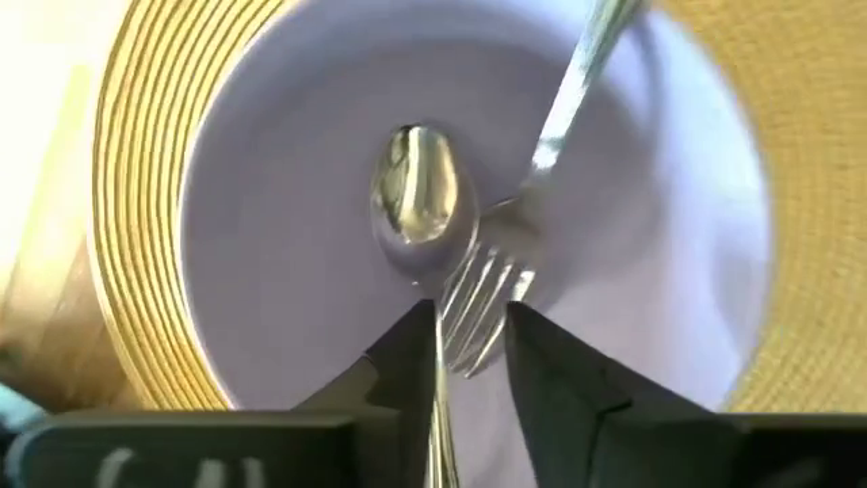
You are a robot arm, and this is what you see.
Input: Tell me how much farther the gripper must advance to line up with the fork at (543, 149). (Unit: centimetres) Roughly is fine. Just the number.
Output: 5
Input: Guess how far the silver spoon at (421, 204) is from the lens. (Unit: centimetres) Roughly is fine. Just the number.
Output: 15
Input: Before grasping the silver spoon at (421, 204), what lateral and vertical alignment move is needed? (Unit: centimetres) Roughly is fine. Just the number. Count right and down as positive.
Output: -2, -2
Input: Shift needed to aim at the fork at (543, 149), excluding any forward motion? (Unit: centimetres) Roughly is fine. Just the number. Count right and down as positive.
Output: +3, -4
